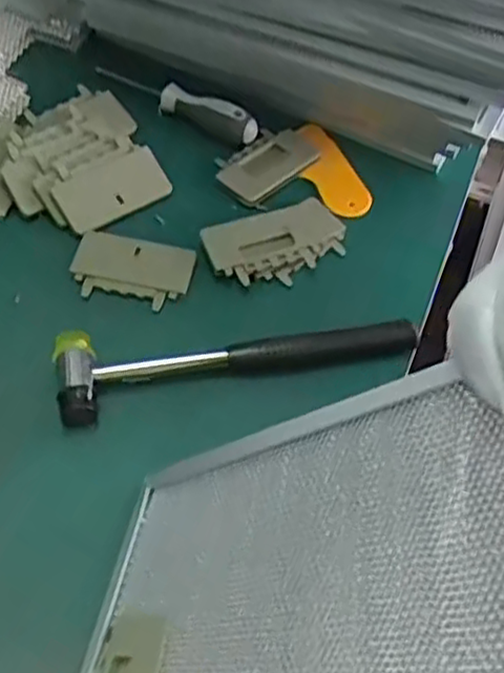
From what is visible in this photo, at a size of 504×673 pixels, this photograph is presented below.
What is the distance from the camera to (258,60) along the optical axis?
591mm

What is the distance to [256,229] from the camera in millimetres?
560

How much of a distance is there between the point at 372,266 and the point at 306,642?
1.800 feet

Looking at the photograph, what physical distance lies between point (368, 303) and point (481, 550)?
60.8cm

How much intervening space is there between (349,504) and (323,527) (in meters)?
0.017

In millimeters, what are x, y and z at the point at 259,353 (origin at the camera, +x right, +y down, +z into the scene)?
(5, 12, 502)

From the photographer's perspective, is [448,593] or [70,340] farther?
[70,340]

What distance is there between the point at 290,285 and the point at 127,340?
0.127 metres

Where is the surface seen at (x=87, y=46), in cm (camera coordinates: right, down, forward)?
(-14.6, -25.7, 68.4)

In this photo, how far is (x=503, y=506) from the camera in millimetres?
248

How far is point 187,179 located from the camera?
60.4cm

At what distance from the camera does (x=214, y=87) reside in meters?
0.662

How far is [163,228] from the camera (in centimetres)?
57.5

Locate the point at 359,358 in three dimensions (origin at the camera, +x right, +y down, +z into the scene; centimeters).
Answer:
(7.4, 1.5, 51.3)

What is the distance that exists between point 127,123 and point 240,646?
1.443 feet

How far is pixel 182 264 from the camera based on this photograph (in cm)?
55.2

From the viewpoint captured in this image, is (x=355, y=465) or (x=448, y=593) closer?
(x=448, y=593)

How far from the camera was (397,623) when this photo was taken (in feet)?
0.866

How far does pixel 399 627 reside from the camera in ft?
0.860

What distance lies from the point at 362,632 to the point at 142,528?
0.617 ft

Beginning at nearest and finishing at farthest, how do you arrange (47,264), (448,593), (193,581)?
(448,593) → (193,581) → (47,264)

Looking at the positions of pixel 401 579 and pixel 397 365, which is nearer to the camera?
pixel 401 579

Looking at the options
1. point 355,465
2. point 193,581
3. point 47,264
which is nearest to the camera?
point 355,465
